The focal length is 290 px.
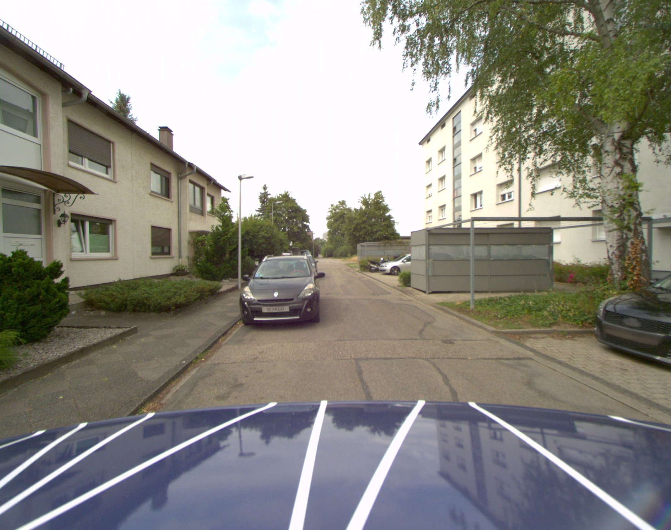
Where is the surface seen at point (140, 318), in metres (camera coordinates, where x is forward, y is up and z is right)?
(6.21, -1.18, -4.28)

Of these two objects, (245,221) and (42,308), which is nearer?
(42,308)

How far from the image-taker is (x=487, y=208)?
2084 cm

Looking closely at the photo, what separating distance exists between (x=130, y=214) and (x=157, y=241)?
7.06ft

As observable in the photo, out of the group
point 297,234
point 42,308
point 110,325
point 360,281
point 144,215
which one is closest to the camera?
point 42,308

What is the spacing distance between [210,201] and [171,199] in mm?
6005

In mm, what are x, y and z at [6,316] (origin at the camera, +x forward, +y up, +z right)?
(3593, -657, -4257)

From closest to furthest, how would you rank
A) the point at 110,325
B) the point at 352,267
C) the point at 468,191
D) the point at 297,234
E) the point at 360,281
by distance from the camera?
the point at 110,325 < the point at 360,281 < the point at 468,191 < the point at 352,267 < the point at 297,234

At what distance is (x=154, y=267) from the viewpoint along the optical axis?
493 inches

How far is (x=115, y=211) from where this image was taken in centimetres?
999

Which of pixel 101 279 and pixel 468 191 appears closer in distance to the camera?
pixel 101 279

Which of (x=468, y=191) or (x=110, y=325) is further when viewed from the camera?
(x=468, y=191)

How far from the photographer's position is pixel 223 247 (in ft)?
38.5

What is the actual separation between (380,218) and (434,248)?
20.2m

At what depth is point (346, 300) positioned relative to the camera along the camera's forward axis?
986 centimetres

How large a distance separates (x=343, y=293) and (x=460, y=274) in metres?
4.36

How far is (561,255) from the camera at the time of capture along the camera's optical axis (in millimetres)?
14636

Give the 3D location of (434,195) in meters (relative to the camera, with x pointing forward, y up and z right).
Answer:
(30.00, 7.17, 10.30)

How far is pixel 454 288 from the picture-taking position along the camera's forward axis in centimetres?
1019

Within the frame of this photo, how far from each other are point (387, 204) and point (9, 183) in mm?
27789

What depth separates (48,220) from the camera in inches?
266

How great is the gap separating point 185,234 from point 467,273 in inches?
523

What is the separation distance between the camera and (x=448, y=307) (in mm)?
8448
